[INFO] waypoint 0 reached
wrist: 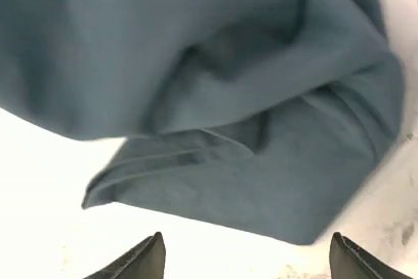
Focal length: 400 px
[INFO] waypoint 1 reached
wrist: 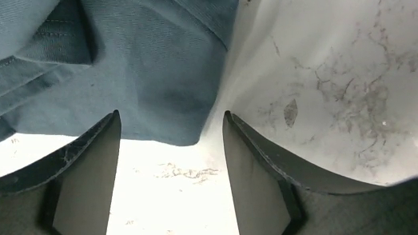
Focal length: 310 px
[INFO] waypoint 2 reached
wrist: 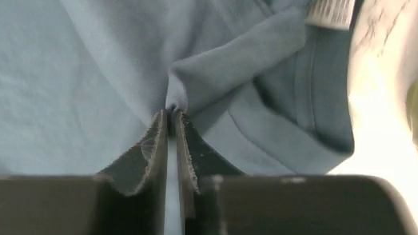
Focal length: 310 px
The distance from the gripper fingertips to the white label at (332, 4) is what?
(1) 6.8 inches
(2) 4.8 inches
(2)
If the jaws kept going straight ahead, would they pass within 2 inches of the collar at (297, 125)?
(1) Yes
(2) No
(2)
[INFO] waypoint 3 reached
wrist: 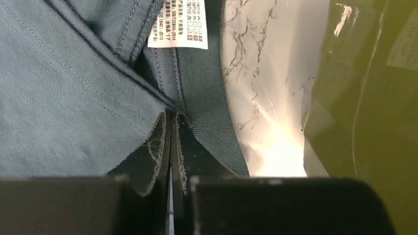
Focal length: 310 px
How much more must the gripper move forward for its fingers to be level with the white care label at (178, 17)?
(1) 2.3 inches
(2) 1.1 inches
(2)
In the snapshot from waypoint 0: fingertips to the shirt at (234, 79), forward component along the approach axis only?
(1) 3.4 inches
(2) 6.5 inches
(1)
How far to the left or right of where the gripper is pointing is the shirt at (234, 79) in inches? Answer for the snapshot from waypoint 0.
0.2 inches to the left
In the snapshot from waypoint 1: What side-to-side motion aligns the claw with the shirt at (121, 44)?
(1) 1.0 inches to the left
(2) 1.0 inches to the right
(1)
